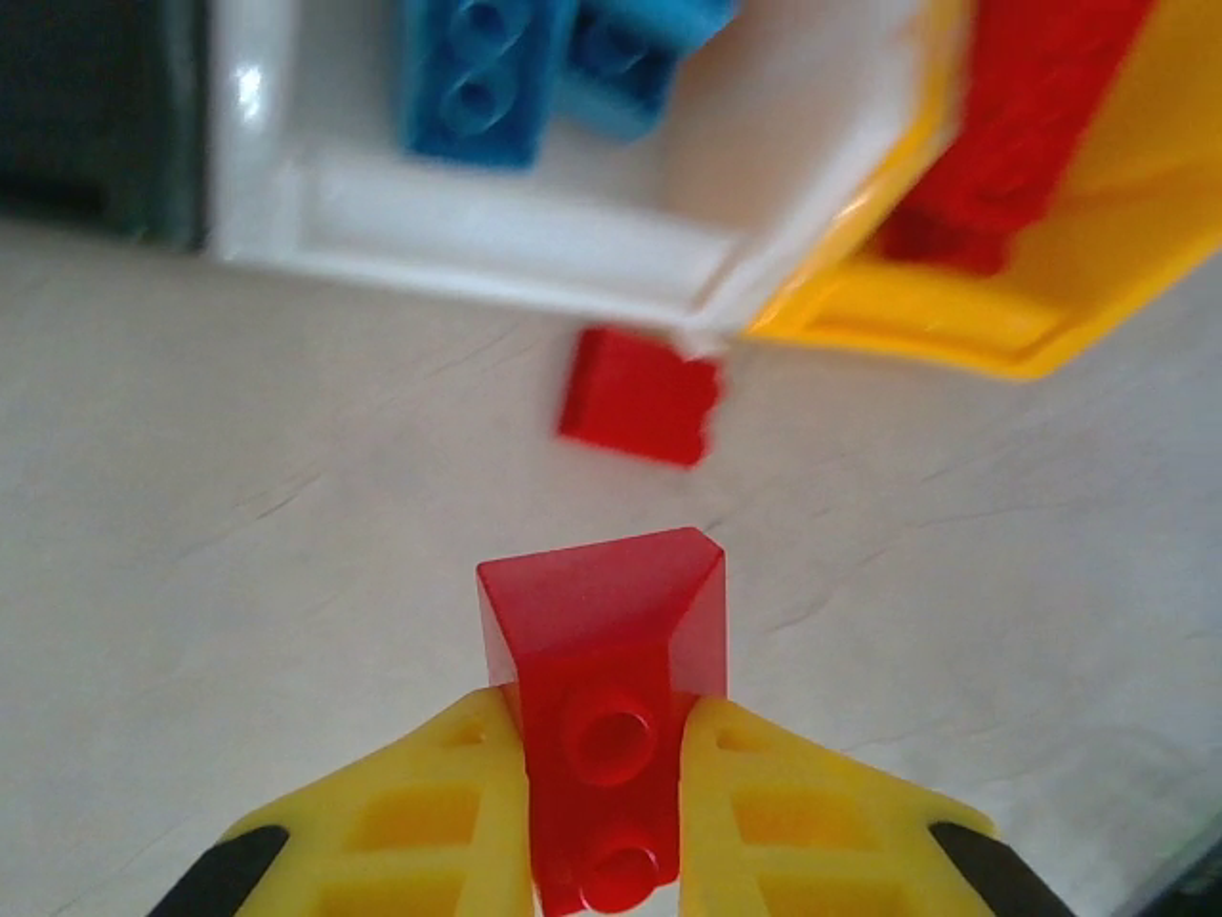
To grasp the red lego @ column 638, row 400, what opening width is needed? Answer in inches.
about 1.5 in
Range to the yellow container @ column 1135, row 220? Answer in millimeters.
about 210 mm
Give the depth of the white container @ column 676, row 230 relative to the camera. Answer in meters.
about 0.163 m
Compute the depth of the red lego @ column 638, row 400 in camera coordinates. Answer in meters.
about 0.198 m
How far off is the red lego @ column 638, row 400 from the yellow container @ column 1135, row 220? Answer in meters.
about 0.151 m
